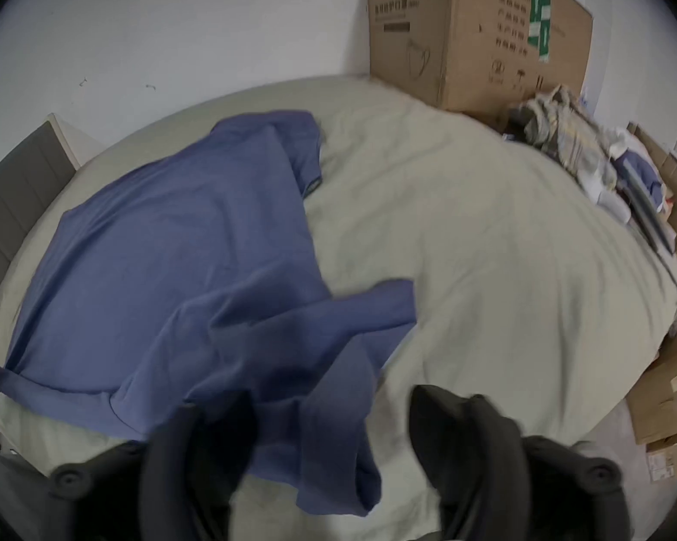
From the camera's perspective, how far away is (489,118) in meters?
0.459

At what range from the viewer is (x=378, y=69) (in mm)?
724

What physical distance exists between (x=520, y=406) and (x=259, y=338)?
0.647ft

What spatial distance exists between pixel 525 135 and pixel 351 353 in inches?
22.83

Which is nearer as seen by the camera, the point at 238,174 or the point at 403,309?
the point at 403,309

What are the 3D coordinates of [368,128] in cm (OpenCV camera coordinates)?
(5.0, -23.4, 36.1)

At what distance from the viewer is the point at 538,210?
0.766 ft

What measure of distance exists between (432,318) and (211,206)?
0.289 metres

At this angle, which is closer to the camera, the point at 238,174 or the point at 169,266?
the point at 169,266

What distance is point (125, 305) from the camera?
0.226 m

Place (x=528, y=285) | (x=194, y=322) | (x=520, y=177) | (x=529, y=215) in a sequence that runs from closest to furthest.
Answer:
(x=528, y=285)
(x=194, y=322)
(x=529, y=215)
(x=520, y=177)

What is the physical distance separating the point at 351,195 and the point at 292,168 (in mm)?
88

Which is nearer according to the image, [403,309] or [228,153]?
[403,309]

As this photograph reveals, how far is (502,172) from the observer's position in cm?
28.3

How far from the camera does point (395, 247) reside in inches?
7.99

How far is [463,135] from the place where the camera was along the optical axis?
35.9 cm

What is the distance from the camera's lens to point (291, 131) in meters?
0.347

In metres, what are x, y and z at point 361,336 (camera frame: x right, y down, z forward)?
(0.018, 0.051, 0.186)

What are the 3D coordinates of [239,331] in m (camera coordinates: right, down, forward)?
(-0.081, 0.049, 0.187)

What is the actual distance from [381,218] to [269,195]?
0.117 m

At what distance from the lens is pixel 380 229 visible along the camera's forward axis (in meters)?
0.216

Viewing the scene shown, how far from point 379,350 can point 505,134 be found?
502 millimetres

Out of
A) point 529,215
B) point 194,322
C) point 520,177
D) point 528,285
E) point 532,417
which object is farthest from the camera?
point 520,177
